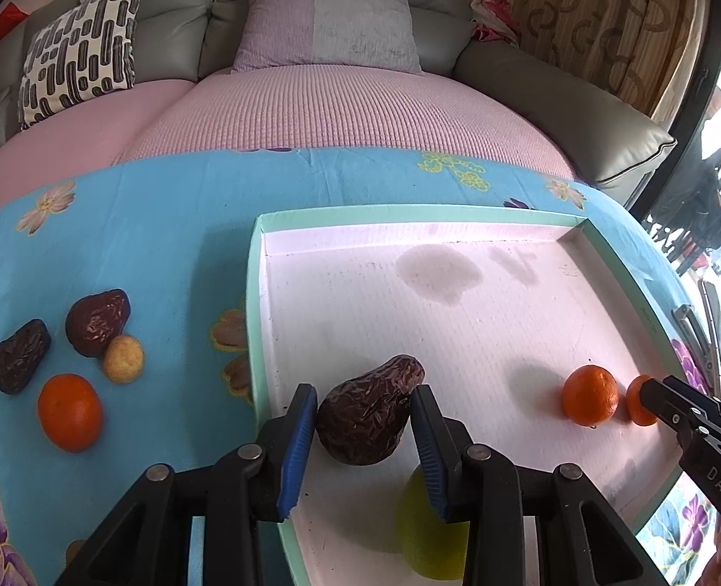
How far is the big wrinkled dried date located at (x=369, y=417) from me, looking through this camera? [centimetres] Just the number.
10.4
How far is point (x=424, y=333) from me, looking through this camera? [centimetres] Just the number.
16.5
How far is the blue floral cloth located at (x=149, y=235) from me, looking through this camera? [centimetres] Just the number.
18.3
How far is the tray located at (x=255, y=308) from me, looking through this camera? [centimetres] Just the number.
13.0
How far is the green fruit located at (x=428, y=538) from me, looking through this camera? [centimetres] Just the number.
7.9
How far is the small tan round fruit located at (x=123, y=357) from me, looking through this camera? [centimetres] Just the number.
11.8
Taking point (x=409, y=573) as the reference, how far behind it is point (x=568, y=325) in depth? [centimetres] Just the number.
9.6
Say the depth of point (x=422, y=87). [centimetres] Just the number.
47.3
